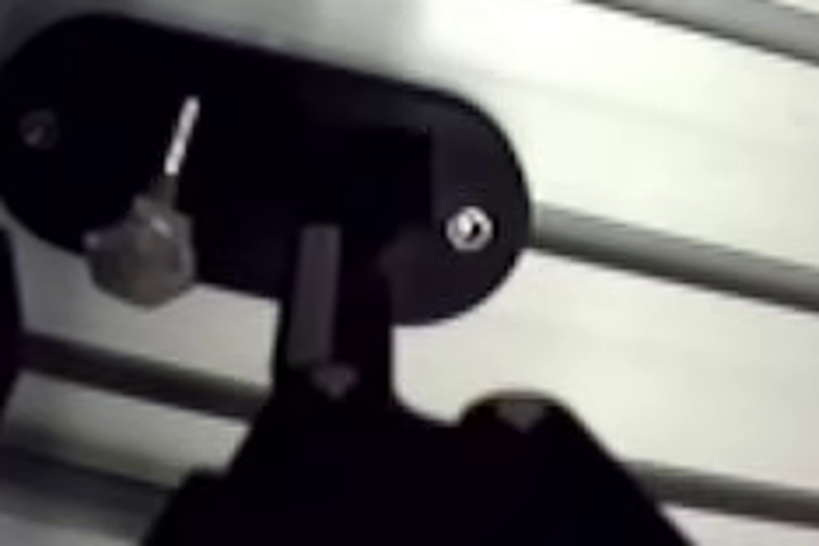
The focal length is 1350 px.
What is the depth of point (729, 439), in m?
0.275
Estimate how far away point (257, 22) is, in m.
0.248
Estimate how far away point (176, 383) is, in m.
0.275
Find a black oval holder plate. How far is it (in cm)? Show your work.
Pixel: (341, 145)
Edges: (228, 289), (282, 57)
Span in pixels = √((282 − 228)² + (289 − 57)²) = 238 px
Real span ≈ 4.4 cm
Distance from the camera = focal length × real span ÷ span in pixels = 1350 × 4.4 ÷ 238 = 25.0 cm
